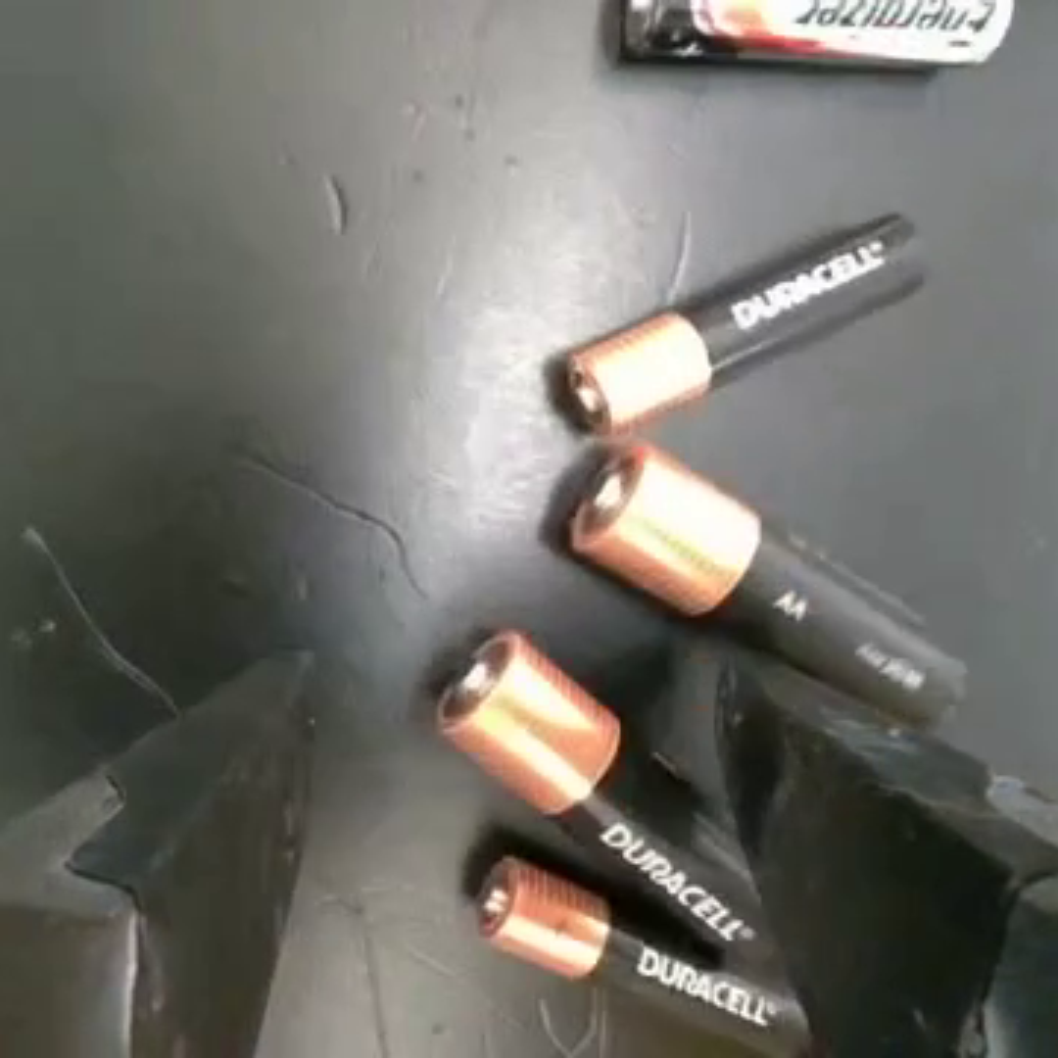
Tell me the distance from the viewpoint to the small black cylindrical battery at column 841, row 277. about 11.1 centimetres
